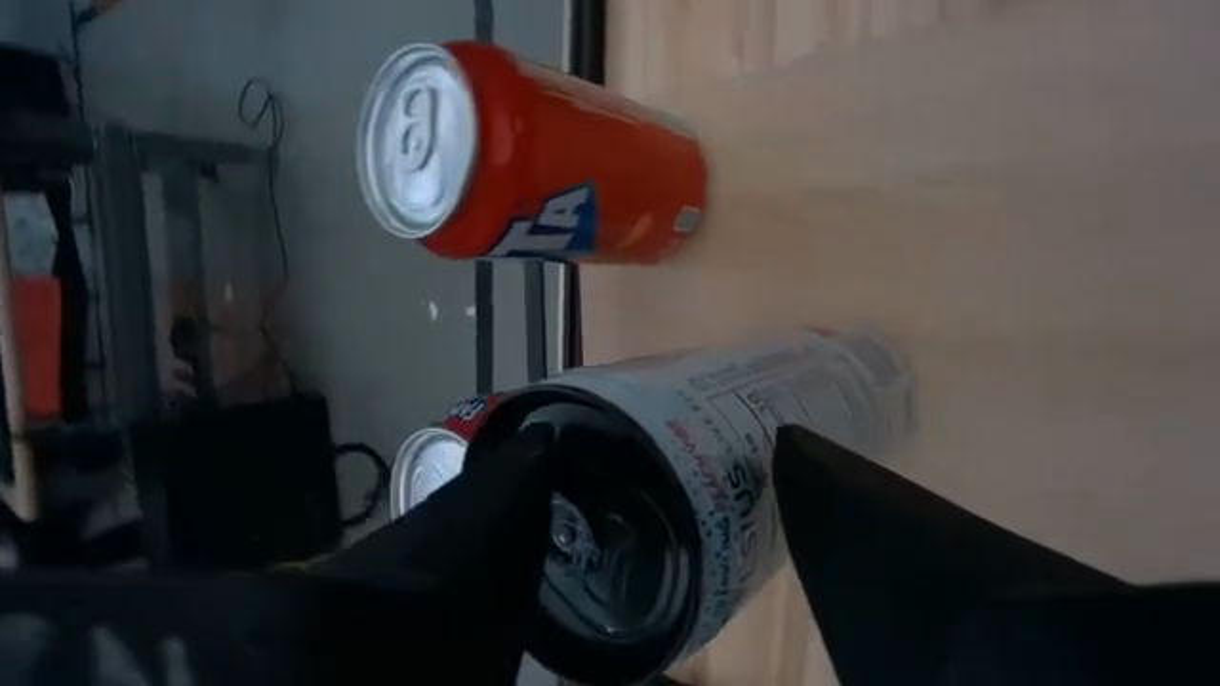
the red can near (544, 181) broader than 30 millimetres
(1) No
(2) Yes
2
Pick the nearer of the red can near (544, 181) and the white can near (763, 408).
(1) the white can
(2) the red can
1
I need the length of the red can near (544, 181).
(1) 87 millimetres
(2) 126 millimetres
2
